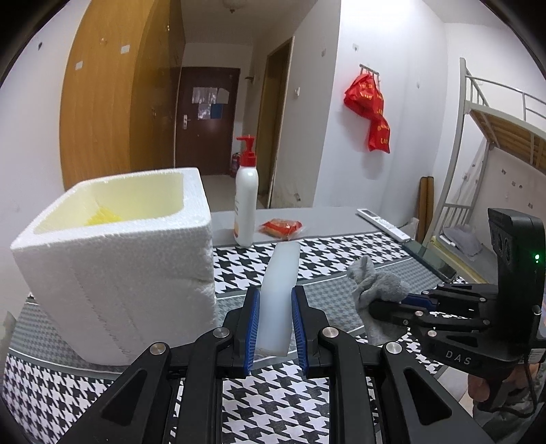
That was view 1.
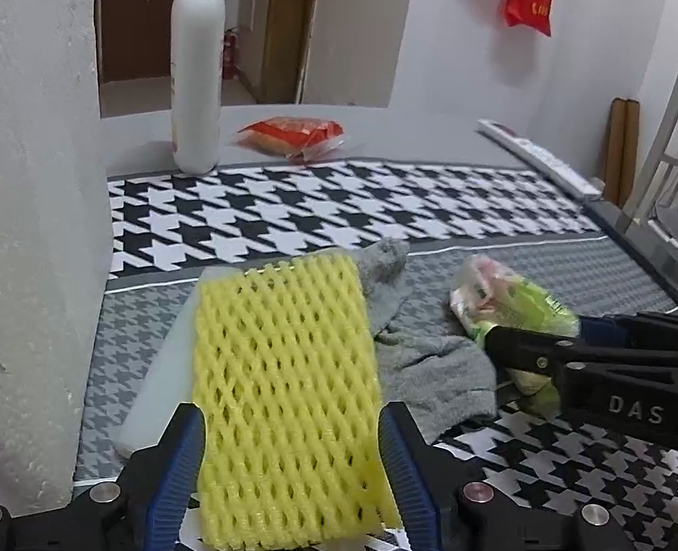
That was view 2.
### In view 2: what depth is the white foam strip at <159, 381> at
Around 0.148 m.

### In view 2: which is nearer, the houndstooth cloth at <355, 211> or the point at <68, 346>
The point at <68, 346>.

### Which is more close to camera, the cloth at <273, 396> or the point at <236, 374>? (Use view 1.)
The point at <236, 374>.

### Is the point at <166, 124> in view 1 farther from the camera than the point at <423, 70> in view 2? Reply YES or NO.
YES.

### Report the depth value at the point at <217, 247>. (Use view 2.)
Around 0.234 m.

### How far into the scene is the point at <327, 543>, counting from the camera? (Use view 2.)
Around 0.122 m.

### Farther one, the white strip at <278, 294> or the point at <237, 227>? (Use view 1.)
The point at <237, 227>.

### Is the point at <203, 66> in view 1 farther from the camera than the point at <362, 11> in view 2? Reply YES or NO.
YES.

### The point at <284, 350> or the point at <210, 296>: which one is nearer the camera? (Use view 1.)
The point at <284, 350>.

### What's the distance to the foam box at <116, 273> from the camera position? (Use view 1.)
Around 0.106 m.

